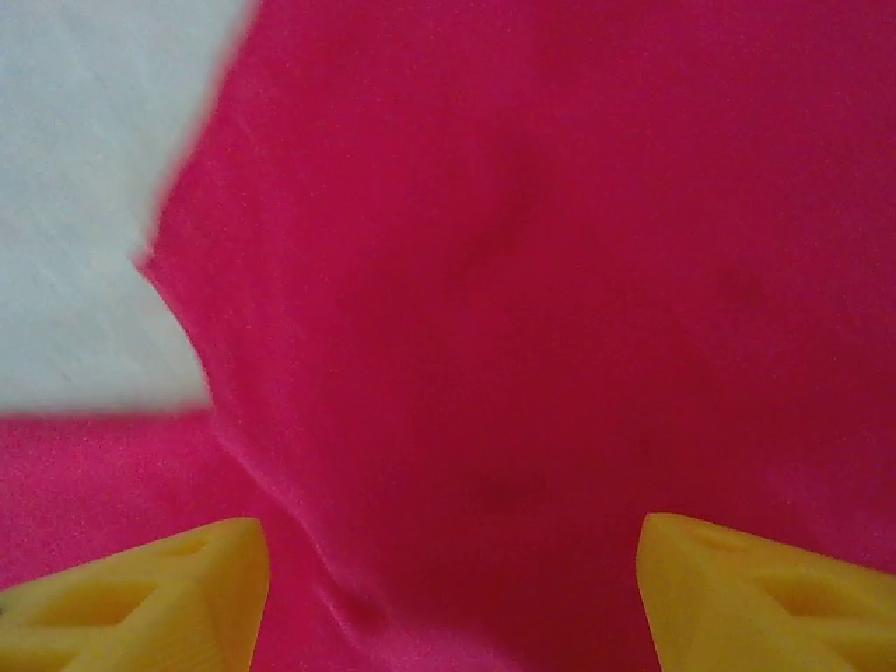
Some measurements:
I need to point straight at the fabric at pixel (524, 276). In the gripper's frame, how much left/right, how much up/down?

Right by 17 millimeters, then up by 29 millimeters

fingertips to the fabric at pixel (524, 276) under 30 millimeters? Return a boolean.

False

